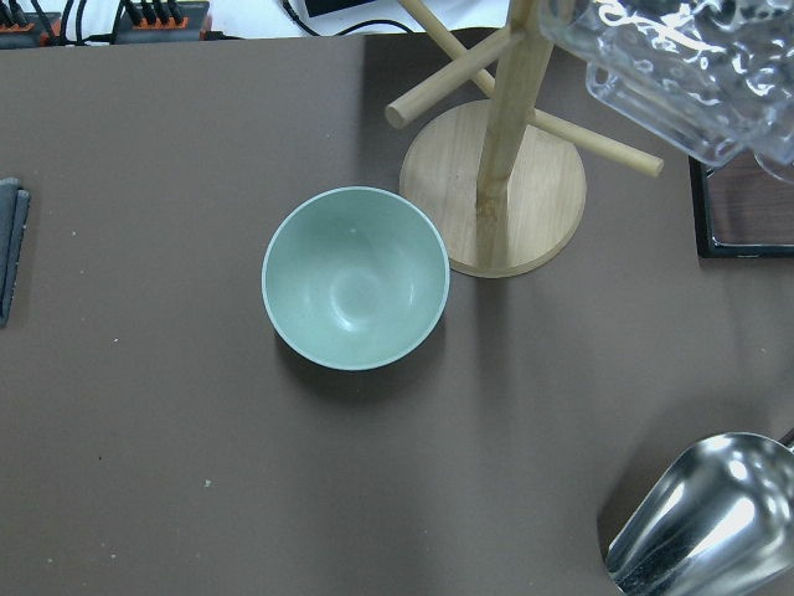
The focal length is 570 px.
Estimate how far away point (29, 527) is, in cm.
44.5
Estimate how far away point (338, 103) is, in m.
0.505
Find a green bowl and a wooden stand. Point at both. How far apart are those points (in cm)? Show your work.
Green bowl: at (356, 266), depth ≈ 46.4 cm
Wooden stand: at (498, 183), depth ≈ 43.4 cm
Offset in the image plane ≈ 12.5 cm
Depth offset = 46.4 − 43.4 = 3.0 cm
Total distance = √(offset in the image plane² + depth offset²) = √(12.5² + 3.0²) = 12.9 cm
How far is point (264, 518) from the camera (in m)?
0.437
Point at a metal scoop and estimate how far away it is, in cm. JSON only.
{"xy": [710, 533], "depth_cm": 40.0}
